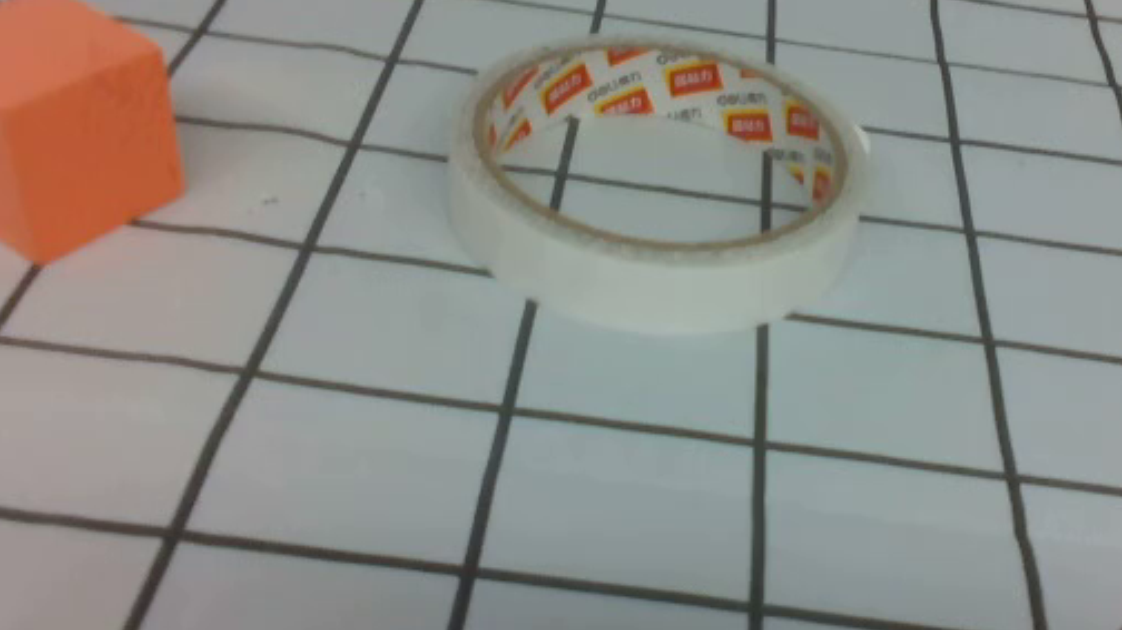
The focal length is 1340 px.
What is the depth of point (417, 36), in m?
0.380
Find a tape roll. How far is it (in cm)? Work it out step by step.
Location: (617, 281)
Edges: (453, 153), (858, 217)
Span in pixels = √((858 − 453)² + (217 − 153)²) = 410 px
True span ≈ 9.4 cm
Distance from the camera = focal length × true span / span in pixels = 1340 × 9.4 / 410 = 30.7 cm
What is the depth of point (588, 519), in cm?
25.6
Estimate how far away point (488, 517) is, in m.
0.253
